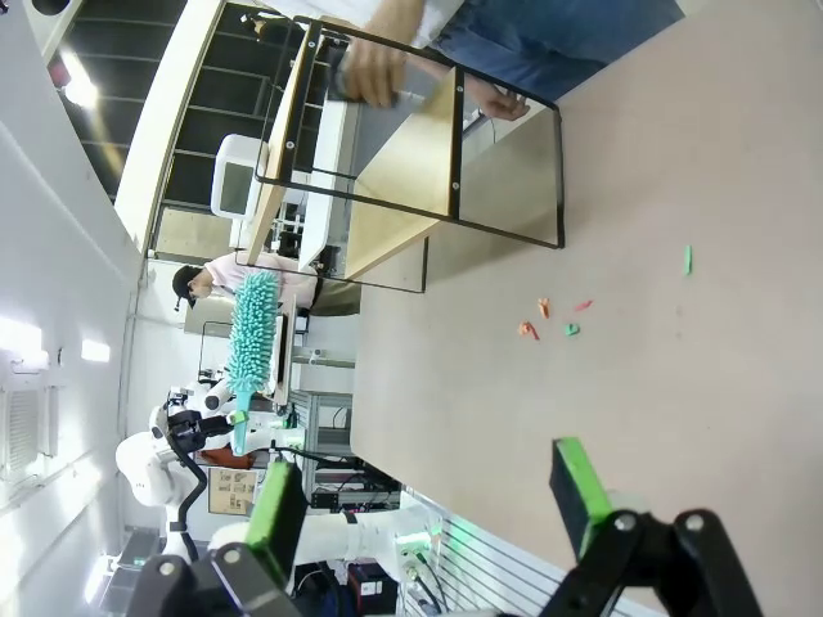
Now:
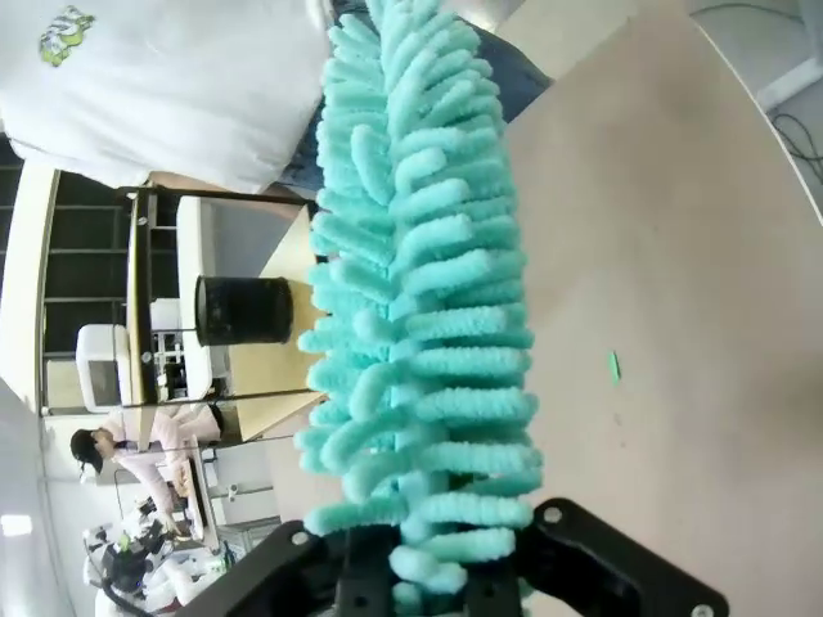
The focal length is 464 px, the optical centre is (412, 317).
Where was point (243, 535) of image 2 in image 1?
[313, 399]
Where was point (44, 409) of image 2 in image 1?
[150, 251]
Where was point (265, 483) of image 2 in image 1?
[348, 358]
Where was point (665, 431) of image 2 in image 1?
[717, 329]
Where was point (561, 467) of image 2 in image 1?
[619, 347]
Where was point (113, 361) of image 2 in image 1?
[253, 169]
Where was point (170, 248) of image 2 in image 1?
[312, 126]
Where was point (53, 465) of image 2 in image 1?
[146, 305]
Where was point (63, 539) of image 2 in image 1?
[136, 379]
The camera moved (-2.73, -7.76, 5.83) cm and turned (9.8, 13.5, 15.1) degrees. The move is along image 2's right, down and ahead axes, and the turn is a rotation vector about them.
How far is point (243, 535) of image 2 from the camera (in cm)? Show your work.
Match in image 1: (313, 399)
Lens distortion: too large to triangulate
Depth ≈ 224.3 cm
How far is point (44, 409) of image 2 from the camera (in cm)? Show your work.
Match in image 1: (150, 251)
Lens distortion: too large to triangulate
Depth ≈ 431.3 cm
